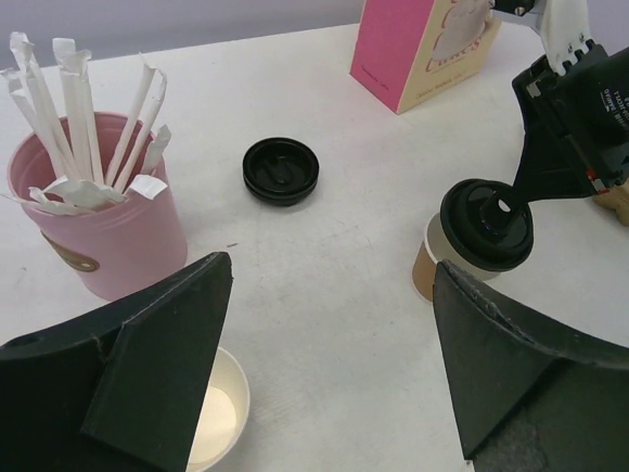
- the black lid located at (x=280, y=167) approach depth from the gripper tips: 11.4 inches
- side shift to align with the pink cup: Left: 6.8 inches
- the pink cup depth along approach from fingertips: 4.4 inches
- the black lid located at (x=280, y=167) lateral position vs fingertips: Left: 3.0 inches
